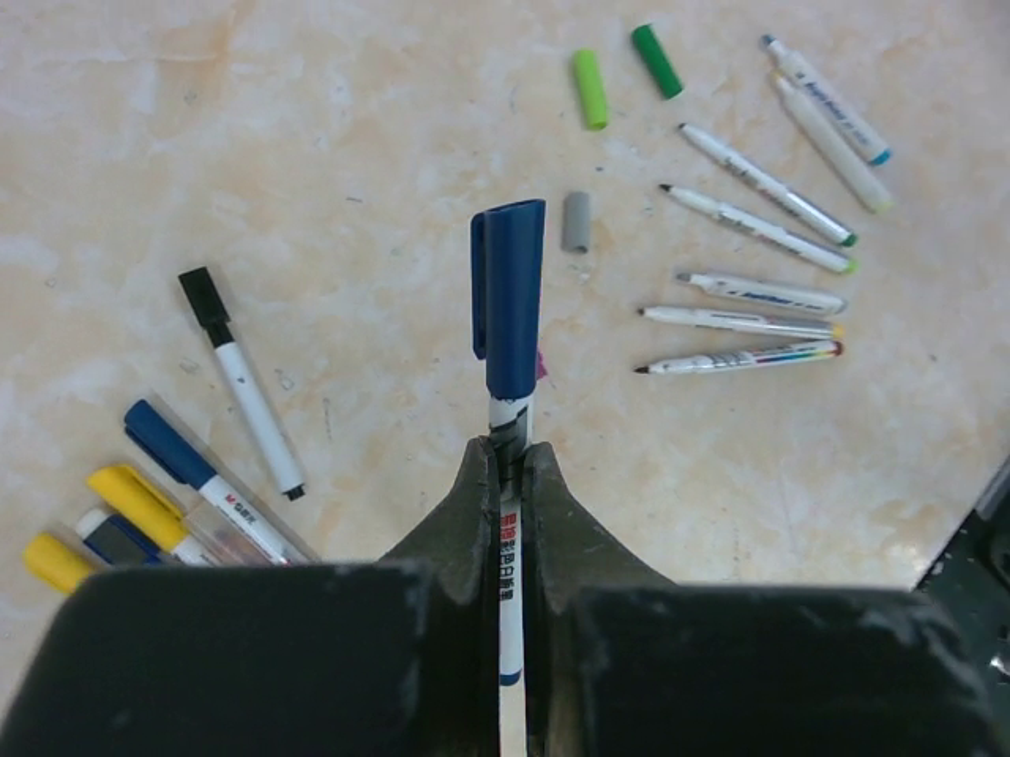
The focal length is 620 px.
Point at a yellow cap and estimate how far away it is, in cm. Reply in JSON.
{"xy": [48, 555], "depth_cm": 22.5}
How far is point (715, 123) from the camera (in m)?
0.362
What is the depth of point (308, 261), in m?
0.280
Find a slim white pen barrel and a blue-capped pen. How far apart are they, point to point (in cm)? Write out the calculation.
Slim white pen barrel: pixel (254, 406), depth ≈ 25.6 cm
Blue-capped pen: pixel (507, 235), depth ≈ 11.6 cm
Offset across the image ≈ 11.3 cm
Depth offset = 25.6 − 11.6 = 14.0 cm
Total distance = √(offset across the image² + depth offset²) = √(11.3² + 14.0²) = 18.0 cm
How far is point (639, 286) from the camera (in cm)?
33.1
